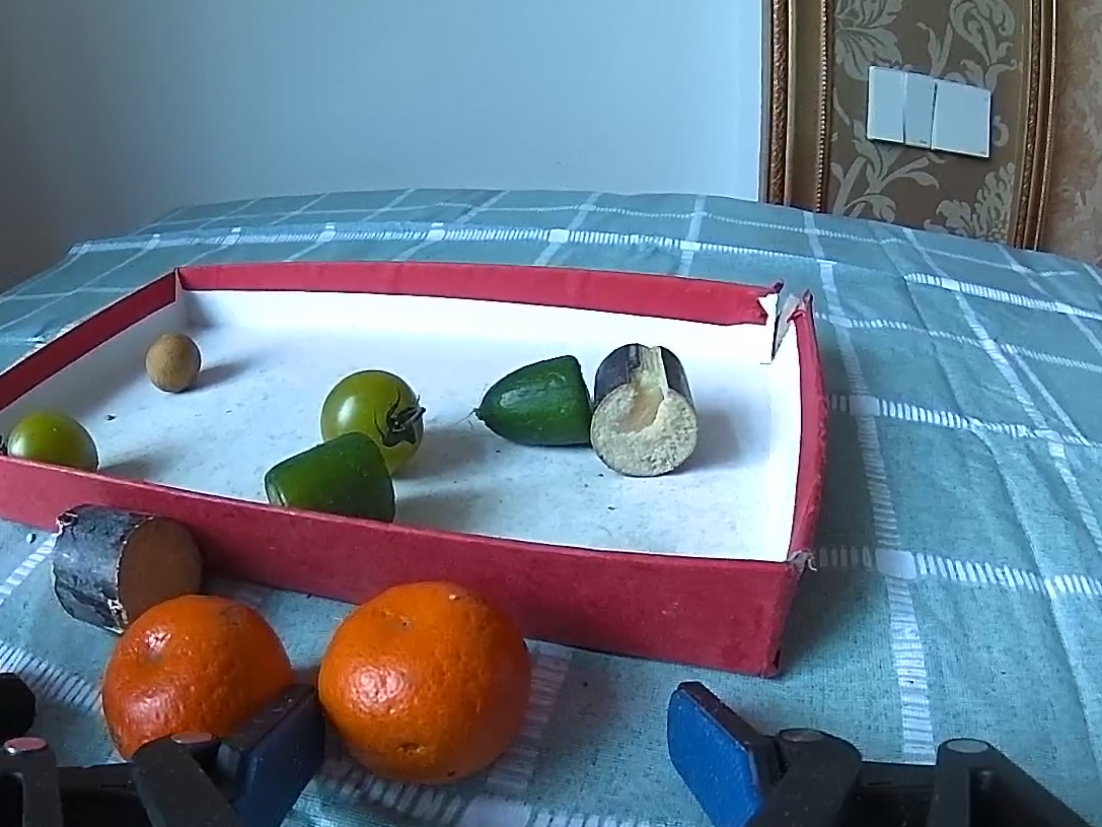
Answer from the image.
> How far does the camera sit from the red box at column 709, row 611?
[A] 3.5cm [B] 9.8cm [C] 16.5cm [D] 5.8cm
C
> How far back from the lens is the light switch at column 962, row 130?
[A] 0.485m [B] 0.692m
B
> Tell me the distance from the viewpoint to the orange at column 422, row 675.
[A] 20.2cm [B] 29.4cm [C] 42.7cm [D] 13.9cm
D
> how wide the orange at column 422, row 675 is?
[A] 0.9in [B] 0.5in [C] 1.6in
C
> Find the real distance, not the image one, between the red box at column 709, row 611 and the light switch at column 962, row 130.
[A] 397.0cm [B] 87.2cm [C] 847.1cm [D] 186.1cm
B
